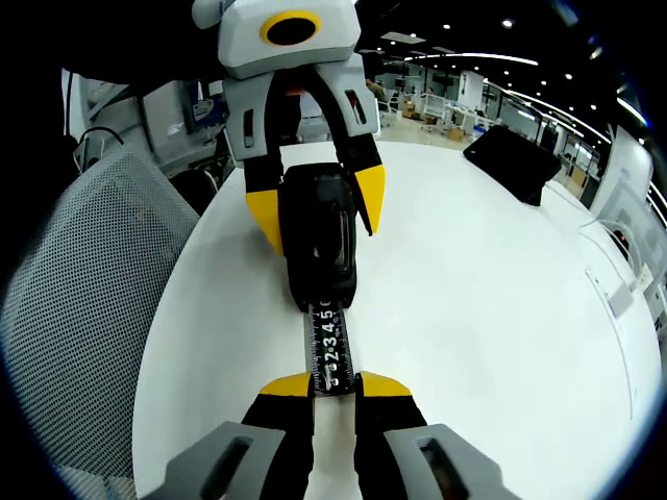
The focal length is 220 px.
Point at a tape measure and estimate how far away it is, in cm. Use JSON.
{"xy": [329, 348], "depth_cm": 12.6}
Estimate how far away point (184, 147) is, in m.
0.95
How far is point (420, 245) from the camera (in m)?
0.21
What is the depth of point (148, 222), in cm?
19.6
